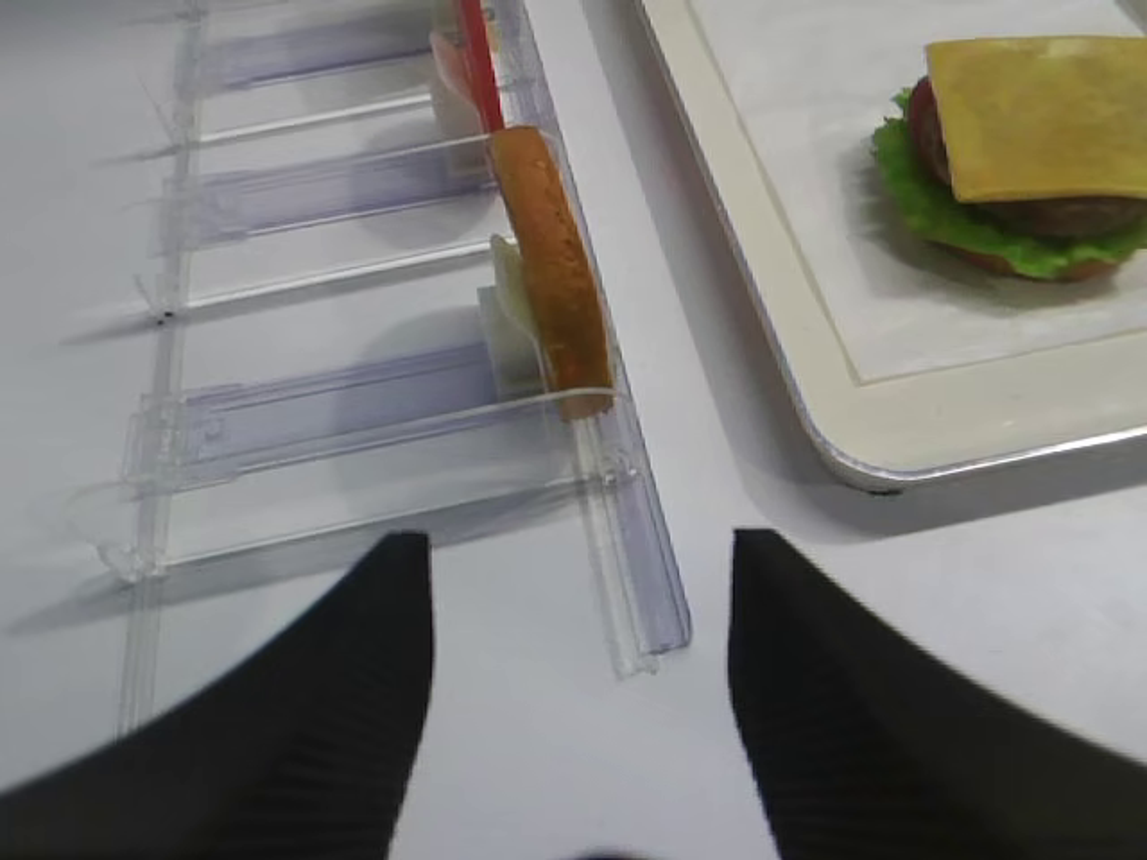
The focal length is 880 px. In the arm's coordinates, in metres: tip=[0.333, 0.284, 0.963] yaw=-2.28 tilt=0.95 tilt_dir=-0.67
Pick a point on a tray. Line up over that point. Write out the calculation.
Tray: at (918, 429)
Going straight down, the gripper lands at: (603, 788)
Error right in the image: about 0.114 m
Error up in the image: about 0.115 m
Image right, in the arm's axes = (cos(yaw), sin(yaw)) = (cos(-2.28), sin(-2.28)) = (-0.651, -0.759)
Image up, in the arm's axes = (-sin(yaw), cos(yaw)) = (0.759, -0.651)
Move = error right * image right + error up * image up = 0.114 * (-0.651, -0.759) + 0.115 * (0.759, -0.651) = (0.013, -0.161) m
Target = tip + move = (0.333, 0.284) + (0.013, -0.161) = (0.346, 0.123) m
Distance to move = sqrt(0.013^2 + (-0.161)^2) = 0.162 m
Lined up before moving (within 0.02 m)? 0.162 >= 0.02, so no
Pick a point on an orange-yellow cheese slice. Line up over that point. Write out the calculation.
Orange-yellow cheese slice: at (1042, 115)
Going straight down, the gripper lands at: (603, 788)
Error right in the image: about 0.170 m
Error up in the image: about 0.224 m
Image right, in the arm's axes = (cos(yaw), sin(yaw)) = (cos(-2.28), sin(-2.28)) = (-0.651, -0.759)
Image up, in the arm's axes = (-sin(yaw), cos(yaw)) = (0.759, -0.651)
Move = error right * image right + error up * image up = 0.170 * (-0.651, -0.759) + 0.224 * (0.759, -0.651) = (0.059, -0.275) m
Target = tip + move = (0.333, 0.284) + (0.059, -0.275) = (0.392, 0.009) m
Distance to move = sqrt(0.059^2 + (-0.275)^2) = 0.281 m
Lined up before moving (within 0.02 m)? 0.281 >= 0.02, so no
